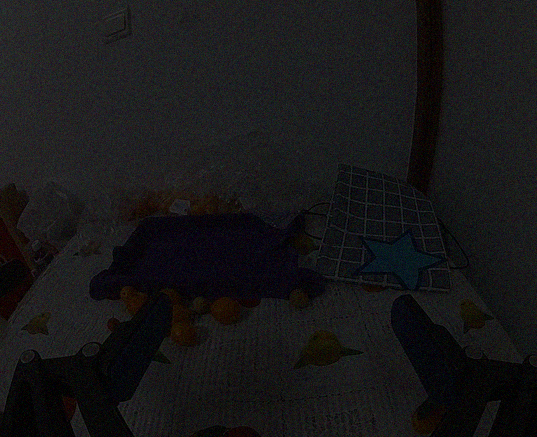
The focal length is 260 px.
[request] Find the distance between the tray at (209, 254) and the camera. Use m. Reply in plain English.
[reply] The depth is 0.482 meters.
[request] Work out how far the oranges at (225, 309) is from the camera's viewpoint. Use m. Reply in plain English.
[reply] About 0.339 meters.
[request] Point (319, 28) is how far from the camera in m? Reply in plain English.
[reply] About 0.500 meters.
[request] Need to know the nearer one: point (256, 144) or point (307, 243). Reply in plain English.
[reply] It looks like point (307, 243) is nearer.
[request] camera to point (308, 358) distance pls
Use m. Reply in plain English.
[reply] 0.286 meters from the camera.
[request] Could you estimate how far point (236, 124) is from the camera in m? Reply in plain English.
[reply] Around 0.636 meters.
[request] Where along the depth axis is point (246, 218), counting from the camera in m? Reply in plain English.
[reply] 0.552 meters.
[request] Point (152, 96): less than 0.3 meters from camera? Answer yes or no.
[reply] no
